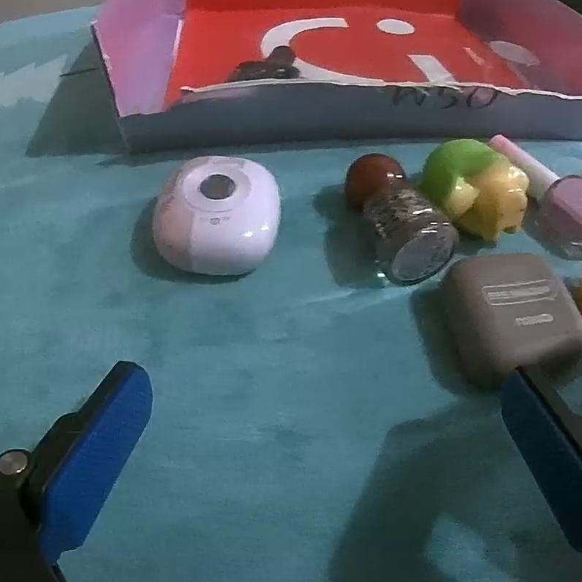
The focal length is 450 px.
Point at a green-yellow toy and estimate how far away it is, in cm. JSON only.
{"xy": [466, 177], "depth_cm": 17.1}
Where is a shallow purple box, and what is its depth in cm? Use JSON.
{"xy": [539, 71], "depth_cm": 32.9}
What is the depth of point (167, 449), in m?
0.11
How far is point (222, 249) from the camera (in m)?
0.15
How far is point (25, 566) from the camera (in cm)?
4.1
